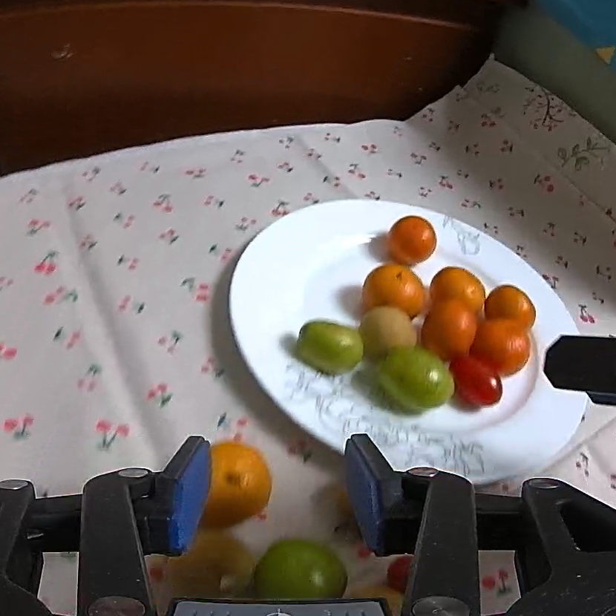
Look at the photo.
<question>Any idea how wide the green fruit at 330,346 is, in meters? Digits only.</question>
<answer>0.032</answer>
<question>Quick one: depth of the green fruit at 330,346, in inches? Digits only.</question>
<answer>10.2</answer>
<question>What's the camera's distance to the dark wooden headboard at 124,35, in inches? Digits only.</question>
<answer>14.3</answer>
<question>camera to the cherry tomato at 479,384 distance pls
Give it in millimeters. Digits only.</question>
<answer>256</answer>
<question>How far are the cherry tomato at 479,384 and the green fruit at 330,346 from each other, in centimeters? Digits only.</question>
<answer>7.5</answer>
